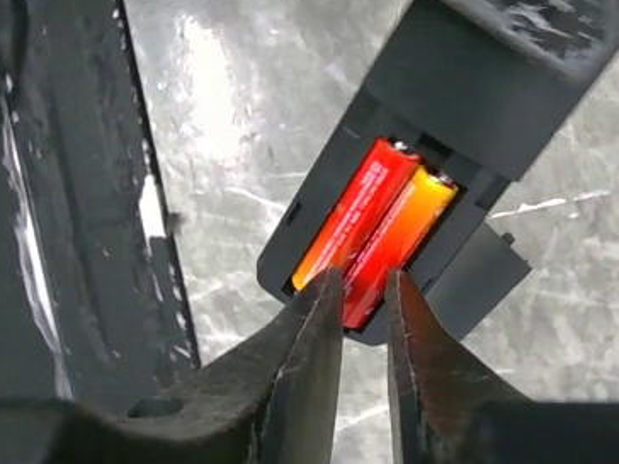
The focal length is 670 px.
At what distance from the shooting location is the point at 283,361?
0.094 m

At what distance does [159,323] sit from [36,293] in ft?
0.199

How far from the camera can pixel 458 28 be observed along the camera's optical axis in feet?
0.385

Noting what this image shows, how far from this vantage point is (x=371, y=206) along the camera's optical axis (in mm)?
137

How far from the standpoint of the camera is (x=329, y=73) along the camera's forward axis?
322mm

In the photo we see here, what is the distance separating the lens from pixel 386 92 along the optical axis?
12.6 cm

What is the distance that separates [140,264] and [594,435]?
320 millimetres

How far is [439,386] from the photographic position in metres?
0.082

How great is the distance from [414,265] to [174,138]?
0.216 metres

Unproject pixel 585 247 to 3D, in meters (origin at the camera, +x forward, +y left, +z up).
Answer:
(0.315, -0.135, -0.008)

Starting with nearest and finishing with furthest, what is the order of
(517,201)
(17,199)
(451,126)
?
(451,126) < (517,201) < (17,199)

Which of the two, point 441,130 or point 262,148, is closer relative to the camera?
point 441,130

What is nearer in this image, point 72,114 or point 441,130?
point 441,130

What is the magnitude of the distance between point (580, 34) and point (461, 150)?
3.1 cm

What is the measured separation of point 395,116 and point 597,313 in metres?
0.234

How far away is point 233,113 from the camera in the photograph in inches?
12.92

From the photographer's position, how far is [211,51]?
327 millimetres

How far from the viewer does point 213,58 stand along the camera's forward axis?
327 millimetres

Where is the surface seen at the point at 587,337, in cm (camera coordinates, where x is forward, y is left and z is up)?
(31.8, -13.7, -5.2)

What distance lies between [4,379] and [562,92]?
31.5 centimetres

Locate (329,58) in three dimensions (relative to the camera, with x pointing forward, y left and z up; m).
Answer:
(0.321, -0.010, 0.084)

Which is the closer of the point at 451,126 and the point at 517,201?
the point at 451,126

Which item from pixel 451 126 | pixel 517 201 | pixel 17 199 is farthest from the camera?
pixel 17 199
